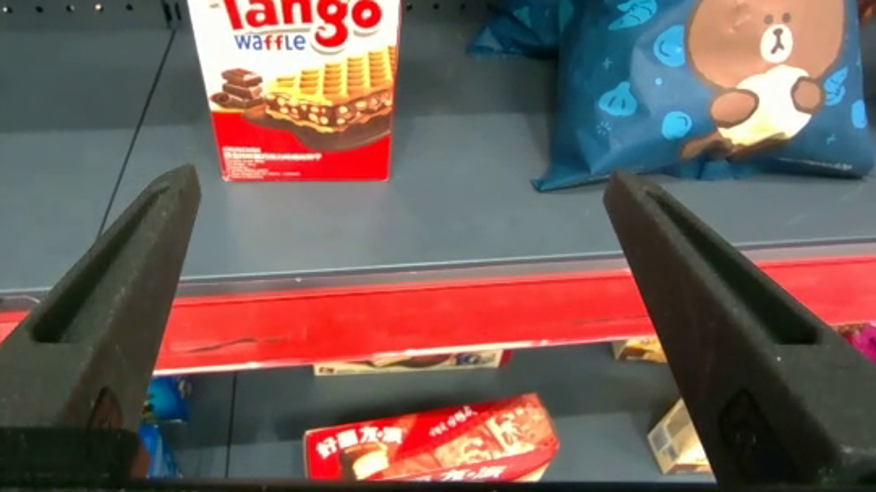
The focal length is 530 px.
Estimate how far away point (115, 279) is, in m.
0.086
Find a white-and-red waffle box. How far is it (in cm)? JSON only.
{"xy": [290, 47], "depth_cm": 25.7}
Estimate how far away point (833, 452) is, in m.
0.063
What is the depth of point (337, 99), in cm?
27.8
